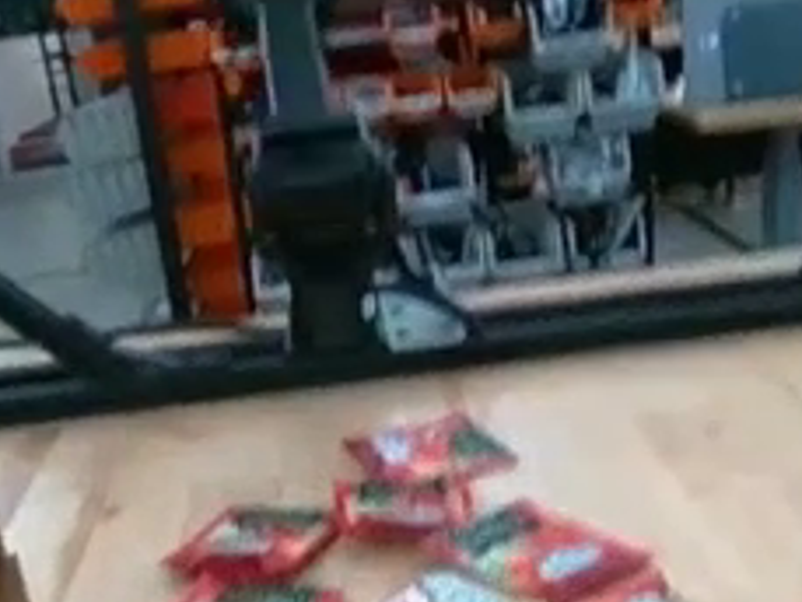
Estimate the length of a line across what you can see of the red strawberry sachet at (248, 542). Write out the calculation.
True span: about 6.7 cm
Endpoints: (183, 542), (327, 542)
Apparent span = 327 - 183 = 144 px
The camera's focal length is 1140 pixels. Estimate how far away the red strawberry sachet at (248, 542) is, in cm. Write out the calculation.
Distance = focal length * true span / apparent span = 1140 * 6.7 / 144 = 53.0 cm
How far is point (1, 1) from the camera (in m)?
4.57
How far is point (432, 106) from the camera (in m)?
2.16
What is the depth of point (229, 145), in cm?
247.3
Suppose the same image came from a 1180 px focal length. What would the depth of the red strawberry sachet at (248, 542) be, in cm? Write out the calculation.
Distance = focal length * true span / apparent span = 1180 * 6.7 / 144 = 54.9 cm
